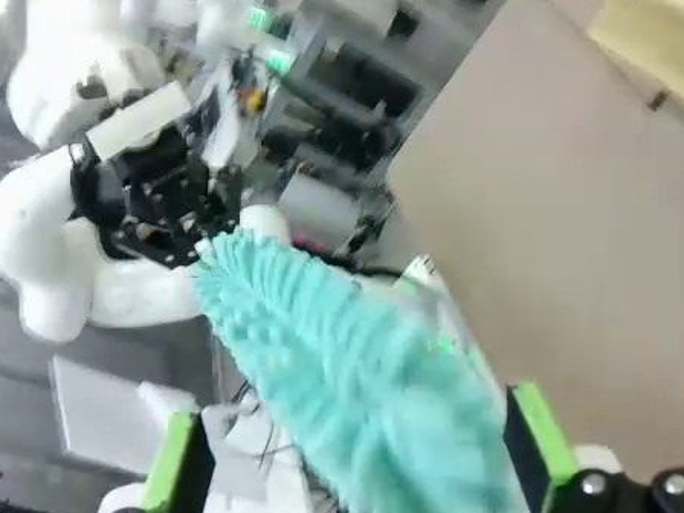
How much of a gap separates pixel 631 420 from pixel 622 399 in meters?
0.026

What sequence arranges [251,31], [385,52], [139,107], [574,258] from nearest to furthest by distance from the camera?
[139,107] < [574,258] < [251,31] < [385,52]

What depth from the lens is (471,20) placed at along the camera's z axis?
2.689 metres

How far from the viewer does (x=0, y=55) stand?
421.9cm

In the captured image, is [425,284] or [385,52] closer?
[425,284]

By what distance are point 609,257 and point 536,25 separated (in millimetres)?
424

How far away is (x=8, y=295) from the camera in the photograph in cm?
310.5

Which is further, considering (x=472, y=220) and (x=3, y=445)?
(x=3, y=445)

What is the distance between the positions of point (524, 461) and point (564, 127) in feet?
2.173

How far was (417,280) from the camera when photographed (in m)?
1.058

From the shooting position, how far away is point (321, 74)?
2.227 m

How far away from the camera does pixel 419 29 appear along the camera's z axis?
265.8cm

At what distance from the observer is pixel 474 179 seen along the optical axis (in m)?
0.818

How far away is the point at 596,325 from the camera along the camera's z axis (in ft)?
1.866

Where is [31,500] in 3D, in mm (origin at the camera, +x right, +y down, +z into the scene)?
(-1629, 1294, 2370)

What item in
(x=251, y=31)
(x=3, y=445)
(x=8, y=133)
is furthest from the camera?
(x=8, y=133)

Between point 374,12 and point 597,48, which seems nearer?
point 597,48

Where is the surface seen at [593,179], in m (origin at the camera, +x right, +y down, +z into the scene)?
(0.311, -0.094, 0.627)

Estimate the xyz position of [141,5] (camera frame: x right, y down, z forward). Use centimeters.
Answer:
(-73.0, -90.7, 175.7)

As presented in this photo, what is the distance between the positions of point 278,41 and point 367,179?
70.2cm

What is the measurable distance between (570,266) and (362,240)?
2.085m

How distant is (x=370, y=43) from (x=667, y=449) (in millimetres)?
2106

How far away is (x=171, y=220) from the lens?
0.452 meters
